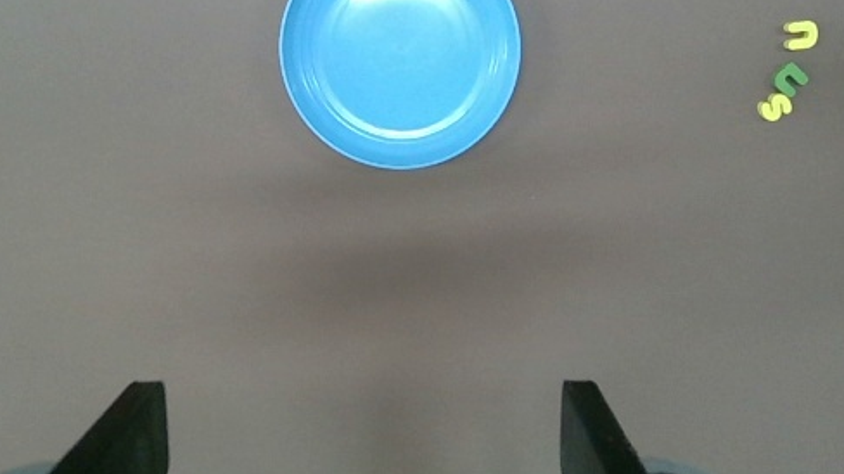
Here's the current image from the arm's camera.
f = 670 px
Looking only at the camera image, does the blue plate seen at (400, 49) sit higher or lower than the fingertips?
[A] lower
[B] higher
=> [B] higher
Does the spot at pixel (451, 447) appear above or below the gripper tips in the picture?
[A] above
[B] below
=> [B] below
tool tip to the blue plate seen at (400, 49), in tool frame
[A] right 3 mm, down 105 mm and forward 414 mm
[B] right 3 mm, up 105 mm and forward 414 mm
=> [B] right 3 mm, up 105 mm and forward 414 mm
